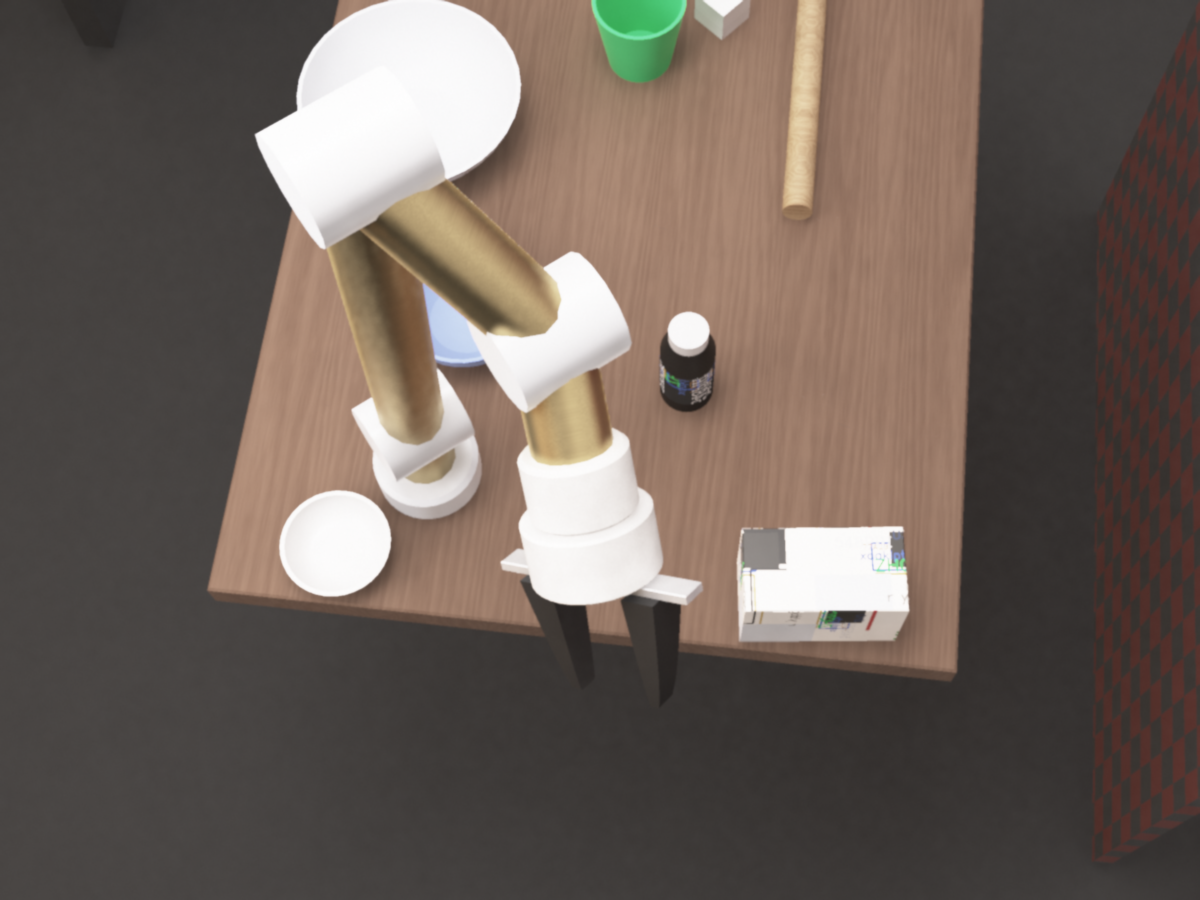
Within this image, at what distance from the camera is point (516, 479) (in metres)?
1.280

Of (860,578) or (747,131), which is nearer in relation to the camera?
(860,578)

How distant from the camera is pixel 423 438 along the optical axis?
1159mm

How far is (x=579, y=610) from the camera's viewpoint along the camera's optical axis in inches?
38.75

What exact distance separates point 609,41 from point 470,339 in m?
0.281

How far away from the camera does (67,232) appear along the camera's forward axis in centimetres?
215.8

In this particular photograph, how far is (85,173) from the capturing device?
2.192 metres

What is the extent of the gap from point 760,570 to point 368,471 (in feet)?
1.081

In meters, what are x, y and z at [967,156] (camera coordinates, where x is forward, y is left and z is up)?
(1.380, -0.311, 0.248)

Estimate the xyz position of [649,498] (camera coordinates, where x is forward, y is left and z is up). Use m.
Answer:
(0.936, -0.028, -0.028)

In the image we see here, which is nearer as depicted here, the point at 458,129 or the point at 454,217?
the point at 454,217

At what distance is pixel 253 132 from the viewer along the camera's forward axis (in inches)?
86.93

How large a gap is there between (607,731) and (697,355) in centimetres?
77.1

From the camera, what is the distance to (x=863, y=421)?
129.0 cm

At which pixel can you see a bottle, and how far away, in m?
(687, 363), 1.224 m

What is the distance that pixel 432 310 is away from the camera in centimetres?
133.5

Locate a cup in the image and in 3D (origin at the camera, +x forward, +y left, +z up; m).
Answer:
(639,21), at (1.426, -0.035, 0.375)

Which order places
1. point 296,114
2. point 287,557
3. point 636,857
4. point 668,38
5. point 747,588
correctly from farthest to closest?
1. point 636,857
2. point 668,38
3. point 287,557
4. point 747,588
5. point 296,114

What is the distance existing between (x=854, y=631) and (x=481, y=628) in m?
0.286
